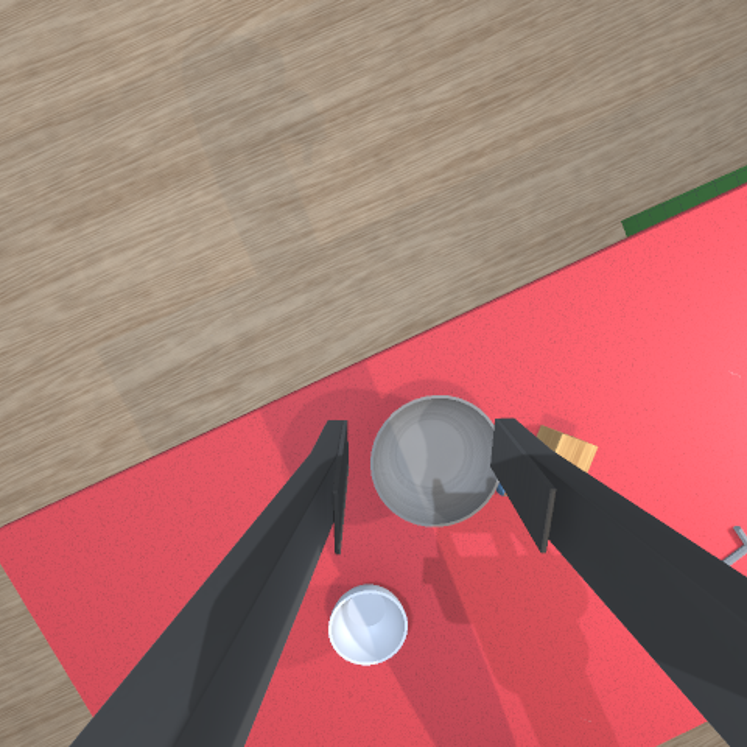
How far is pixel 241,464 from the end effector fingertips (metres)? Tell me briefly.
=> The distance from the fingertips to pixel 241,464 is 0.331 metres.
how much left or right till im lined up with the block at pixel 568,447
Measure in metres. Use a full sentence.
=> The sideways correction needed to align the end effector with the block at pixel 568,447 is 0.185 metres right.
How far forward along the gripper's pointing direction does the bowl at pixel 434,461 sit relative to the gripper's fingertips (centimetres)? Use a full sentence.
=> Measured along the approach axis, the fingertips are short of the bowl at pixel 434,461 by 26.0 centimetres.
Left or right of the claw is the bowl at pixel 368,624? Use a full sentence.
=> From the hand's current position, the bowl at pixel 368,624 is to the left.
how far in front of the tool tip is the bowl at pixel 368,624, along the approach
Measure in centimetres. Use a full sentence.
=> The approach depth from the fingertips to the bowl at pixel 368,624 is about 21.6 centimetres.
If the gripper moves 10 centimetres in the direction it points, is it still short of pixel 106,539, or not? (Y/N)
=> Y
